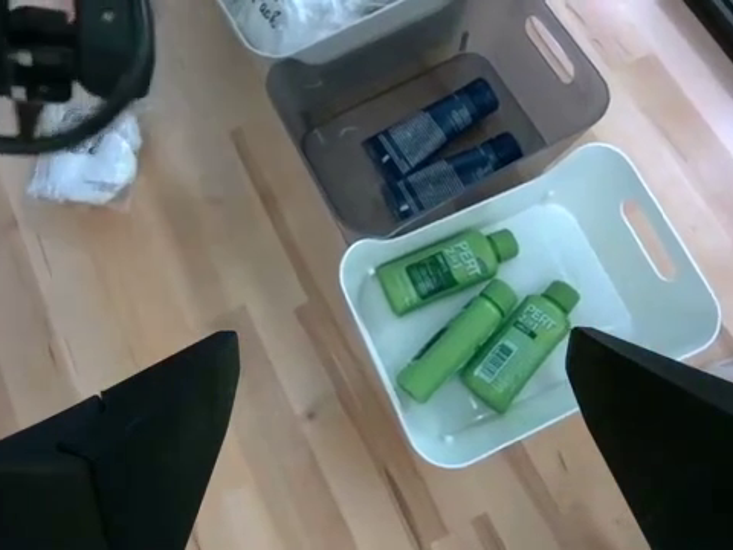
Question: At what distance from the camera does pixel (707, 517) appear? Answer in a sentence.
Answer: The camera is 7.5 cm from pixel (707, 517).

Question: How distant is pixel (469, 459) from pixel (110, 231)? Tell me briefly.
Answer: Estimated: 30.8 cm.

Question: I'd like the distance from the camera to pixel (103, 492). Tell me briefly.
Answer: 6.2 cm.

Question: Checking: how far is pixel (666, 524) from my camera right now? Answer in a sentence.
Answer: I'd estimate 8.5 cm.

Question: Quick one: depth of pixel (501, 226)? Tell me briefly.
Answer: About 37.4 cm.

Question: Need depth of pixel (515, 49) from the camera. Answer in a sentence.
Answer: The camera is 37.7 cm from pixel (515, 49).

